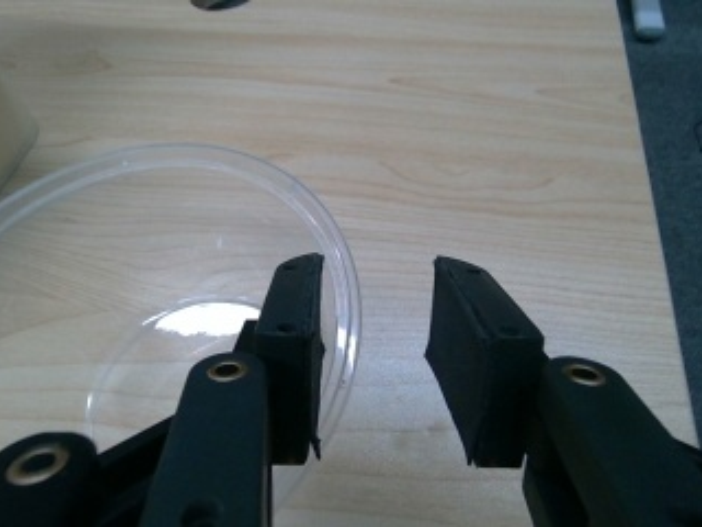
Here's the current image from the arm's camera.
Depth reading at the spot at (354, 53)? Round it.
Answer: around 0.28 m
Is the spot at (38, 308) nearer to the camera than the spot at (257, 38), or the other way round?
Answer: the spot at (38, 308)
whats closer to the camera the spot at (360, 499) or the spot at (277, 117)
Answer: the spot at (360, 499)
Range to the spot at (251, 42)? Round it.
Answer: around 0.29 m
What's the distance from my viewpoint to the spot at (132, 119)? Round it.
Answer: around 0.26 m
